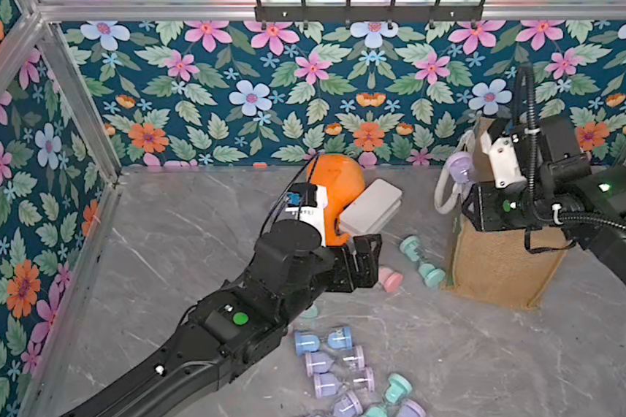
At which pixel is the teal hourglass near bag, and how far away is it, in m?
(410, 245), 1.050 m
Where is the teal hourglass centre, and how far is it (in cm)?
(399, 386), 88.3 cm
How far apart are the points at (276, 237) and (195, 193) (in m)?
0.678
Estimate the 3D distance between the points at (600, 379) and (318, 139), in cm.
73.2
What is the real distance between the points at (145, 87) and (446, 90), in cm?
61.7
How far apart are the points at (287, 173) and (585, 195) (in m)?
0.805
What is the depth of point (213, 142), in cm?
120.9
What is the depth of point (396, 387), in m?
0.892
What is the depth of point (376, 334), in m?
0.972
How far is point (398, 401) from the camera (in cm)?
87.5
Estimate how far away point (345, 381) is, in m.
0.896
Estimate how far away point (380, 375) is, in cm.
92.1
